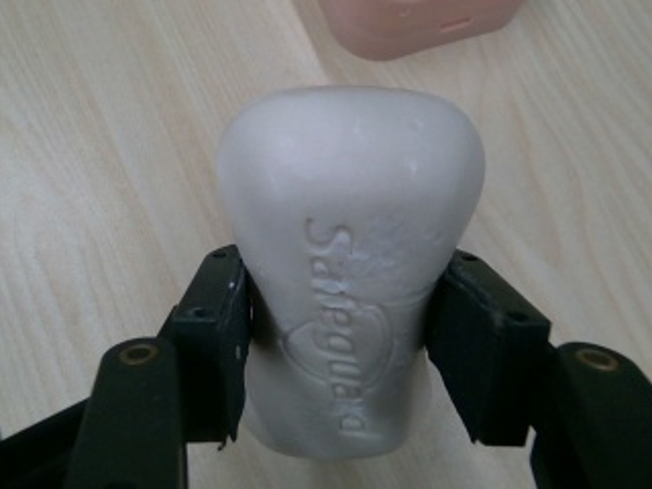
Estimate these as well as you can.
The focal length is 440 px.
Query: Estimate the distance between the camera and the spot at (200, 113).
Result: 0.165 m
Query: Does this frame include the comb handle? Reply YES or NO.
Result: NO
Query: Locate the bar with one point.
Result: (351, 253)
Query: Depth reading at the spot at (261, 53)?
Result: 0.174 m
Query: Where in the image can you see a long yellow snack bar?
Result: Long yellow snack bar not found
